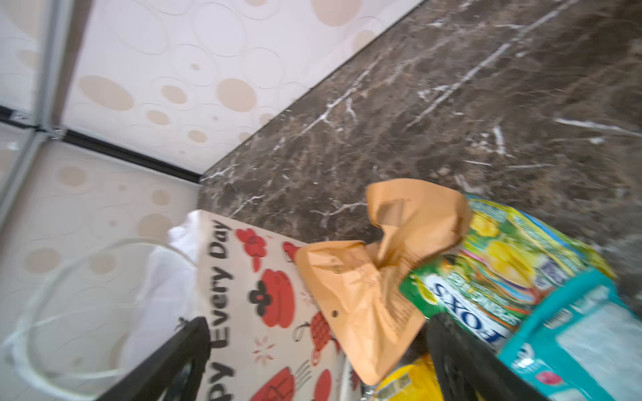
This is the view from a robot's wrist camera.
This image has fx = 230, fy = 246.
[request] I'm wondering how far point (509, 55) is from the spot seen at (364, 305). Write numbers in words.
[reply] Thirty-seven centimetres.
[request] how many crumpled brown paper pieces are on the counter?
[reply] just one
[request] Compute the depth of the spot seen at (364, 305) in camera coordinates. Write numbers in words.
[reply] Twenty-six centimetres.
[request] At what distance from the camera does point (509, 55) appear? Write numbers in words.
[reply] Thirty-one centimetres.
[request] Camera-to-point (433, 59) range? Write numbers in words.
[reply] Thirty-eight centimetres.
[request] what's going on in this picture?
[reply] a gripper is reaching over a dark marble-look counter with crumpled brown paper, some colorful wrappers and a white item with red flowers, next to a wall with beige dots.
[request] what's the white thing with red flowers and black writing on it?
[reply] it looks like a printed bag or mug with the words "every day" on it.
